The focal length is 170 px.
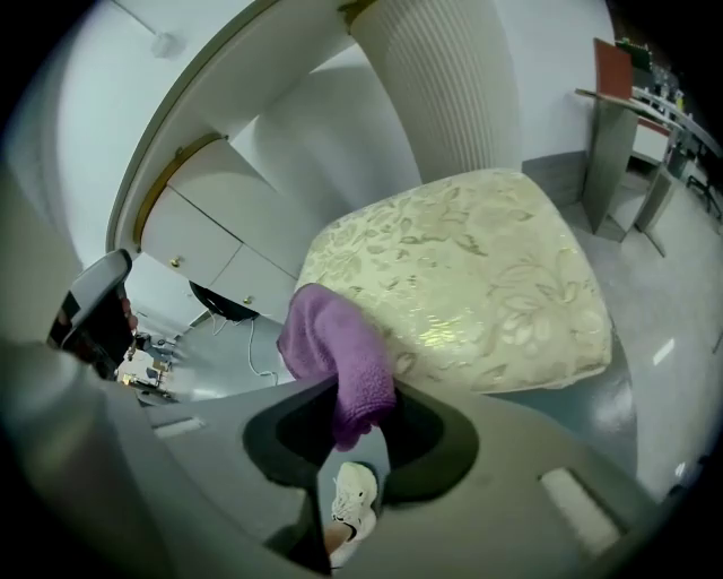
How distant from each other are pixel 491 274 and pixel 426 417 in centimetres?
10.9

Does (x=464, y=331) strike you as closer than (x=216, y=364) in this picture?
Yes

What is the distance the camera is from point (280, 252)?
1.482 ft

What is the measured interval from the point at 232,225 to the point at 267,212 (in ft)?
0.365

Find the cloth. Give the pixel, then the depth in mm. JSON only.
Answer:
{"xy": [333, 340], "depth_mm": 109}

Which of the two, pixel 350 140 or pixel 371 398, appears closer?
pixel 371 398

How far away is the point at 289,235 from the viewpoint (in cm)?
48.2

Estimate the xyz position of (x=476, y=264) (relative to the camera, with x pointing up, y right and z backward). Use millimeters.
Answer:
(20, 92, -119)

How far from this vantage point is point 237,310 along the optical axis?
1073mm

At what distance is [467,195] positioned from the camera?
0.155 meters

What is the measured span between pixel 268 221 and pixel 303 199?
41.9 cm

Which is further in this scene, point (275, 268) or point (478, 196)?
point (275, 268)

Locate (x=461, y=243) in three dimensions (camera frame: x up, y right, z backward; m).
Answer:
(0.039, 0.088, -0.134)

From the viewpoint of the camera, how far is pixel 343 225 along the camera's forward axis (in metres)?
0.247

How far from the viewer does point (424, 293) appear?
13.3cm

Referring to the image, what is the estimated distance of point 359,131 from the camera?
20.20 inches

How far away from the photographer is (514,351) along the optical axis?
0.268 feet

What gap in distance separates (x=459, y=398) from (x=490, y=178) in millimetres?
224
